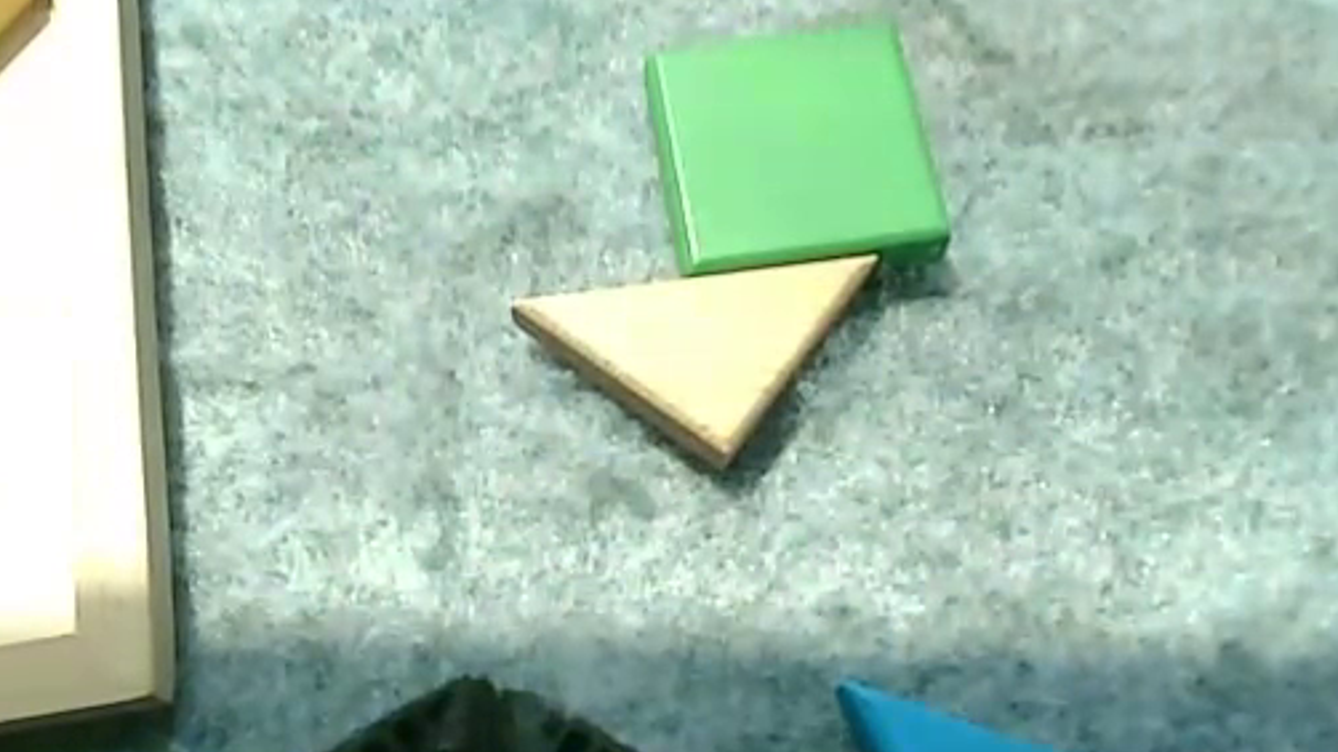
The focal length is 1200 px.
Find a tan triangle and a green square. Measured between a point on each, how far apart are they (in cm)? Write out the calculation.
Tan triangle: pixel (696, 353), depth ≈ 15.4 cm
Green square: pixel (792, 134), depth ≈ 16.3 cm
Offset across the image ≈ 3.3 cm
Depth offset = 16.3 - 15.4 = 0.9 cm
Distance = sqrt(offset across the image^2 + depth offset^2) = sqrt(3.3^2 + 0.9^2) = 3.4 cm
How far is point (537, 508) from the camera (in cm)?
15.8
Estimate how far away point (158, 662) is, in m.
0.147
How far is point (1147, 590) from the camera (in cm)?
15.3
